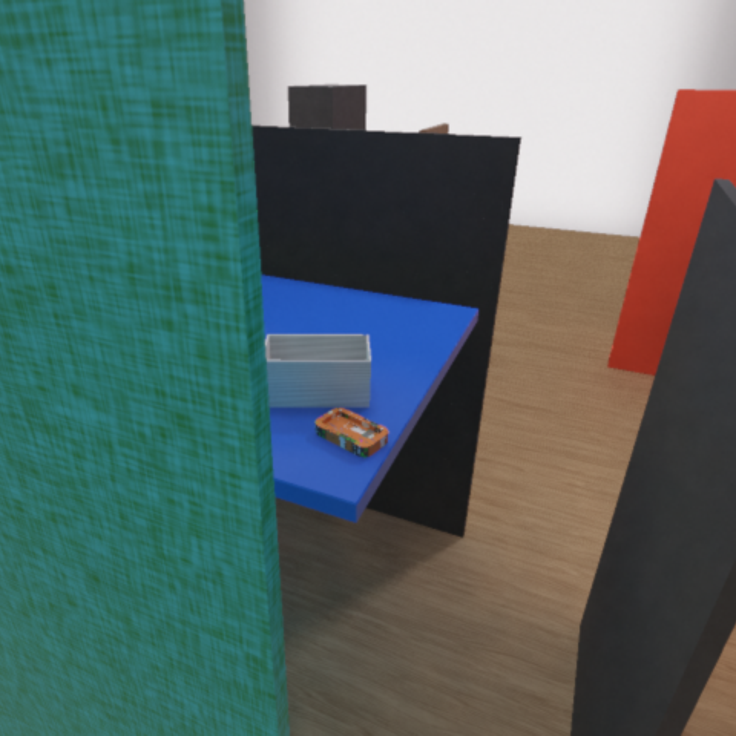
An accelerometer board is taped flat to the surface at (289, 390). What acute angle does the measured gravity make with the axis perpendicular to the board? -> 90°
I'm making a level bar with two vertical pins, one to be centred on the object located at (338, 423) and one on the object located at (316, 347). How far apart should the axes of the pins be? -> 12.8 cm
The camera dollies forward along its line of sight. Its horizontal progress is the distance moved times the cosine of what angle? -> 28°
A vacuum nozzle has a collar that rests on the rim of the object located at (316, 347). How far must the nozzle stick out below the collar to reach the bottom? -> 7.3 cm
